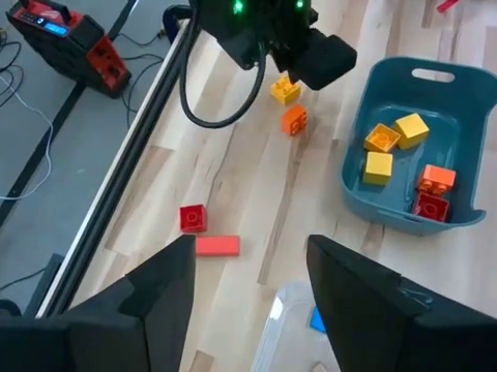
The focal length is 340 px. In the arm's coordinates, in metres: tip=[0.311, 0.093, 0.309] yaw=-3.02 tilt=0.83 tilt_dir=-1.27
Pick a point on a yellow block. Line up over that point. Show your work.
Yellow block: at (411, 127)
Where the gripper would land: (284, 327)
Error right in the picture ≈ 0.179 m
Error up in the picture ≈ 0.228 m
Picture right, in the arm's axes = (cos(yaw), sin(yaw)) = (cos(-3.02), sin(-3.02)) = (-0.993, -0.121)
Picture up, in the arm's axes = (-sin(yaw), cos(yaw)) = (0.121, -0.993)
Move = error right * picture right + error up * picture up = 0.179 * (-0.993, -0.121) + 0.228 * (0.121, -0.993) = (-0.150, -0.248) m
Goal = tip + move = (0.311, 0.093) + (-0.150, -0.248) = (0.161, -0.155) m
Length of the move = sqrt((-0.150)^2 + (-0.248)^2) = 0.290 m
Lined up before the move (within 0.02 m)? 0.290 >= 0.02, so no
